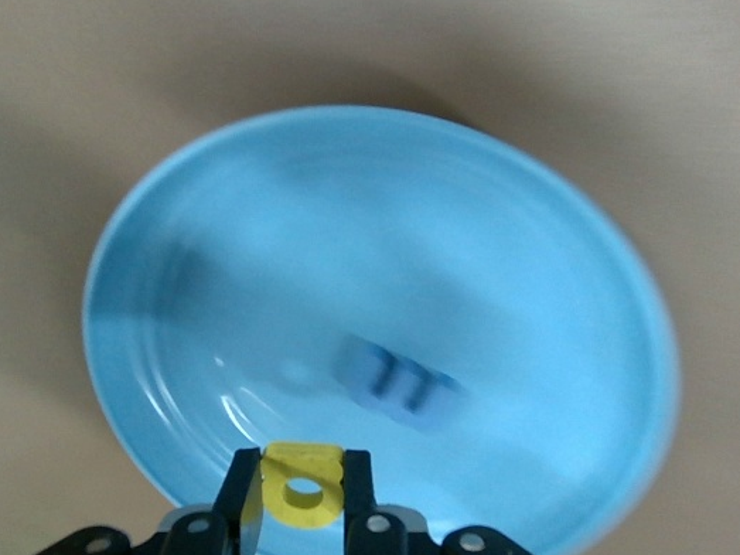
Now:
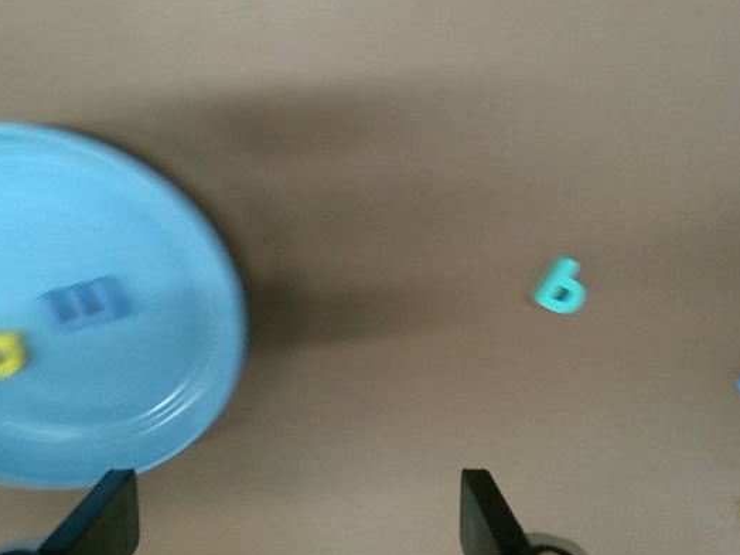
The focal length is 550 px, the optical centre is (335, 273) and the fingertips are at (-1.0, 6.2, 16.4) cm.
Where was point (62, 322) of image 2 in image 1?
[373, 391]
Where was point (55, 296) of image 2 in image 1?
[384, 360]
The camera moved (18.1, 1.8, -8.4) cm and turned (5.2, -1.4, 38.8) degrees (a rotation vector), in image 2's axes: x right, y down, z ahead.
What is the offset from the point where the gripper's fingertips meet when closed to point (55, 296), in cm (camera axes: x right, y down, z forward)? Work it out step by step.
In image 1: (384, 360)
Lens distortion: small
Without the rotation = (384, 360) rotated by (-5.2, 1.4, -38.8) degrees = (458, 353)
Parallax in x = 458 - 55 = 403 px
Pixels from centre = 458 - 335 = 123 px
Depth = (focal length * move right - pixels from centre * move ahead) / parallax = (550 * 18.1 - 123 * (-8.4)) / 403 = (9955 - (-1033.2)) / 403 = 10988.2 / 403 = 27.3 cm
Right of the camera = (x - centre x) * depth / focal length = (55 - 335) * 27.3 / 550 = -13.9 cm
Down from the camera = (y - centre y) * depth / focal length = (296 - 273) * 27.3 / 550 = 1.1 cm
Offset = (right, down, depth) - fingertips = (-13.9, 1.1, 27.3) - (-1.0, 6.2, 16.4) = (-12.9, -5.1, 10.9) cm
Between the fingers? no
